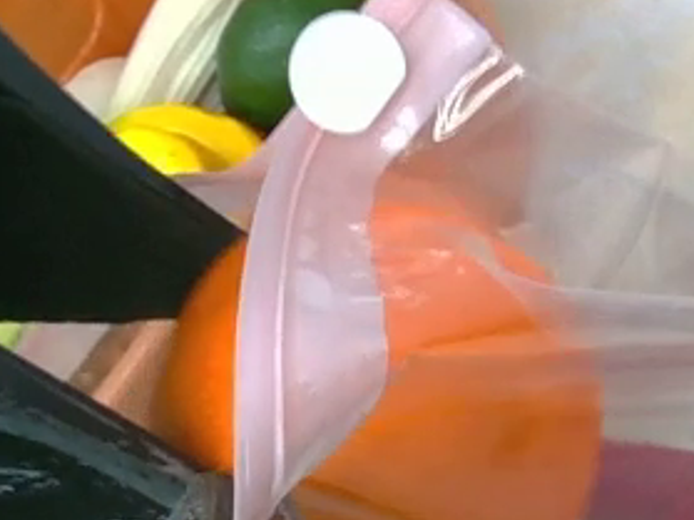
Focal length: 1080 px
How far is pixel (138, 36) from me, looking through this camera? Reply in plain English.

Depth: 52.4 centimetres.

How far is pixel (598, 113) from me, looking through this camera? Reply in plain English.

Depth: 47.5 centimetres.

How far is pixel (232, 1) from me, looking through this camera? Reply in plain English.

Depth: 52.0 centimetres.

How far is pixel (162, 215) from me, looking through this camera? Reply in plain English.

Depth: 18.9 centimetres.

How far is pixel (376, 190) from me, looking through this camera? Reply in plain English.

Depth: 15.7 centimetres.

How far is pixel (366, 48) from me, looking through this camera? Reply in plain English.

Depth: 15.1 centimetres.

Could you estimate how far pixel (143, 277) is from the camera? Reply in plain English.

That's 19.6 centimetres.

